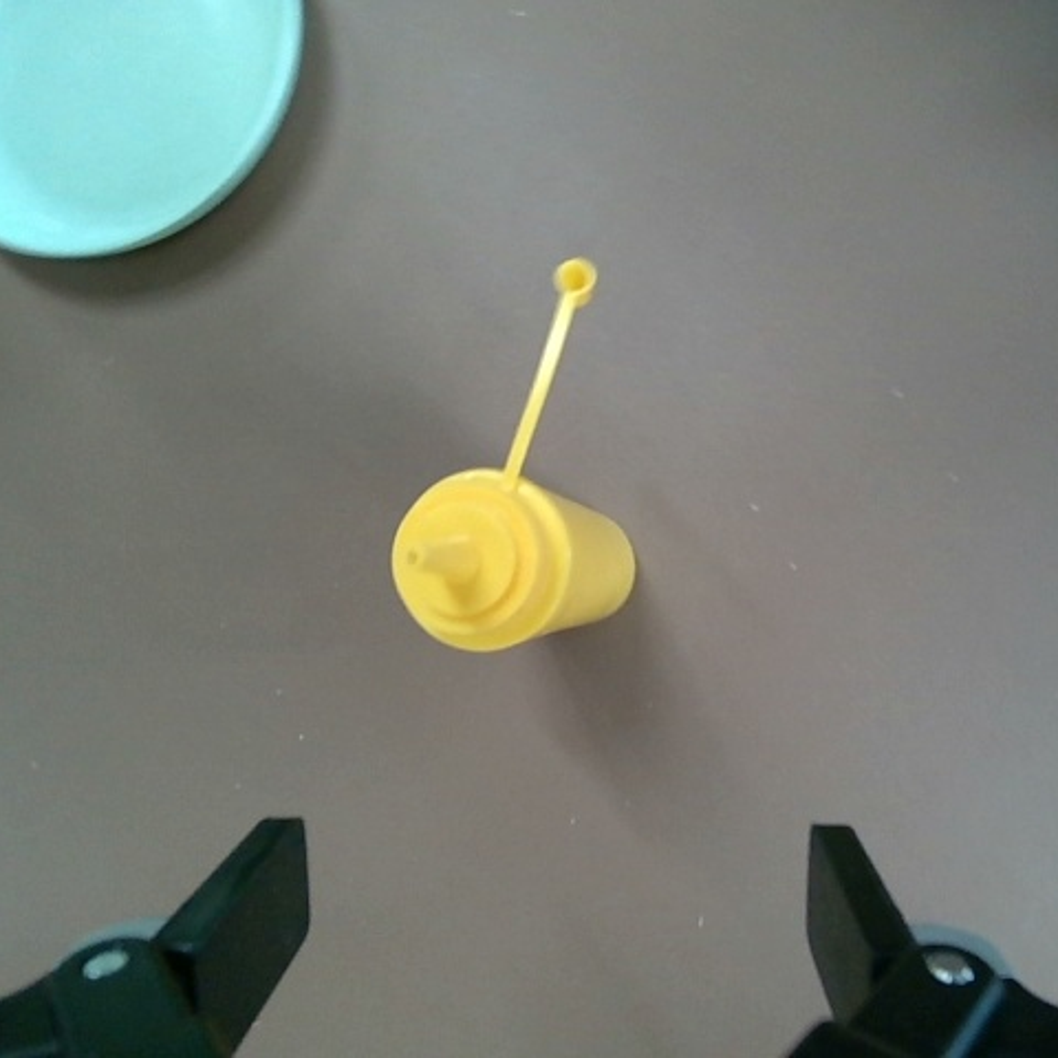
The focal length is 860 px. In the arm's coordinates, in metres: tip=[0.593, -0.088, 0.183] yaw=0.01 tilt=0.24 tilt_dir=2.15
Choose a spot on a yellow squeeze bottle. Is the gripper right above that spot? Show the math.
Yellow squeeze bottle: at (501, 563)
Going straight down, the gripper lands at: (653, 718)
Offset right in the picture ≈ -0.023 m
Offset up in the picture ≈ 0.056 m
Picture right, in the arm's axes = (cos(yaw), sin(yaw)) = (cos(0.01), sin(0.01)) = (1.000, 0.010)
Picture up, in the arm's axes = (-sin(yaw), cos(yaw)) = (-0.010, 1.000)
Move = offset right * picture right + offset up * picture up = -0.023 * (1.000, 0.010) + 0.056 * (-0.010, 1.000) = (-0.024, 0.056) m
Target = tip + move = (0.593, -0.088) + (-0.024, 0.056) = (0.569, -0.032) m
Length of the move = sqrt((-0.024)^2 + 0.056^2) = 0.061 m
Lined up (within 0.02 m)? 0.061 >= 0.02, so no
